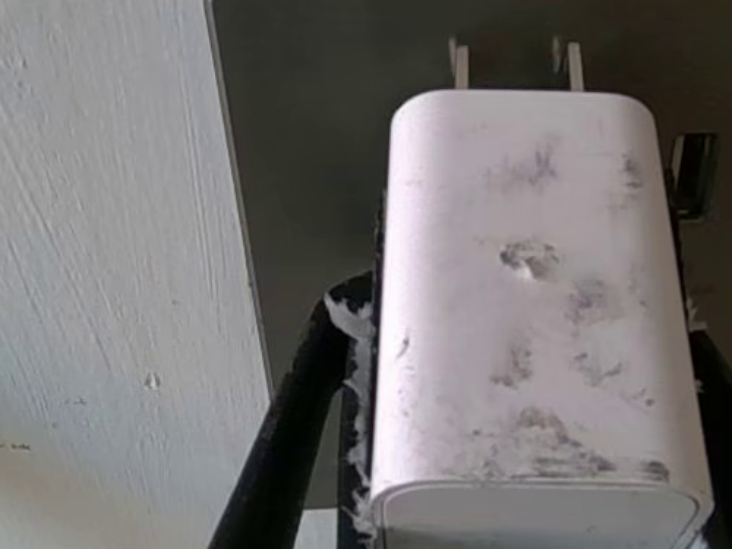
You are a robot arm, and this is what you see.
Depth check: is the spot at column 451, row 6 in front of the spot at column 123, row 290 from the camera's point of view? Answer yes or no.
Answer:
Yes
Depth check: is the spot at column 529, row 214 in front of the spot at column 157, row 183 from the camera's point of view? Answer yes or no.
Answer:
Yes
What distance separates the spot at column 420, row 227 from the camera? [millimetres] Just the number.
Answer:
95
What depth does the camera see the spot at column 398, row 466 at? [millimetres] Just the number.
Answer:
82
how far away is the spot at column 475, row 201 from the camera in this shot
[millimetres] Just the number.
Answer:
96
